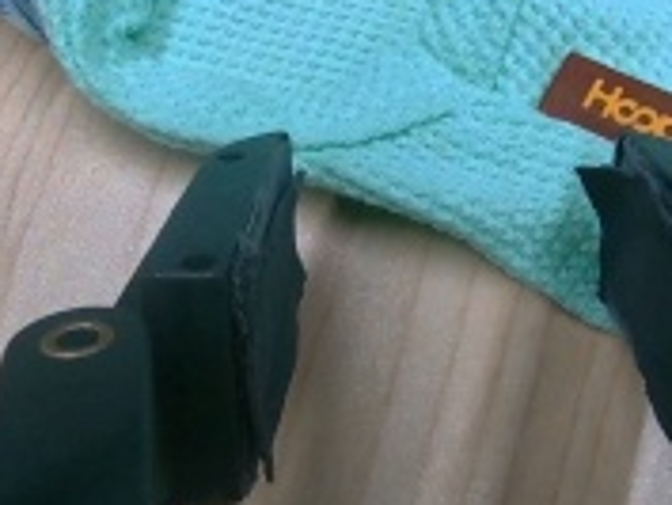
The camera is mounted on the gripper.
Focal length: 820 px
<question>Please tell me the depth of the surface at 210,58 as seen from the camera. Use cm. Number only.</question>
<answer>11</answer>
<question>Would you say the surface at 643,195 sits under 4cm away from the camera? Reply YES or NO.</question>
<answer>NO</answer>
<question>Give me the depth of the brown label located at 654,112. Use cm. Number only. If something is missing from the image, reply 'can't see it'.</question>
<answer>10</answer>
